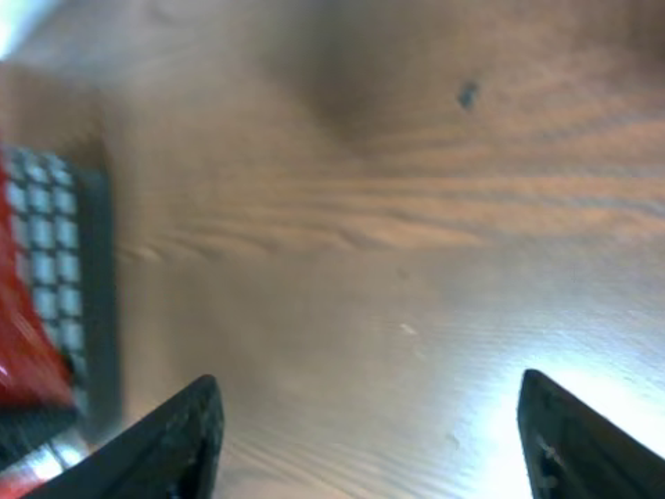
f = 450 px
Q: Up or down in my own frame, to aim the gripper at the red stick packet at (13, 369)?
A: You'd move down.
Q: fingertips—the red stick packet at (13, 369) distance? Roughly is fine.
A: I estimate 117 mm.
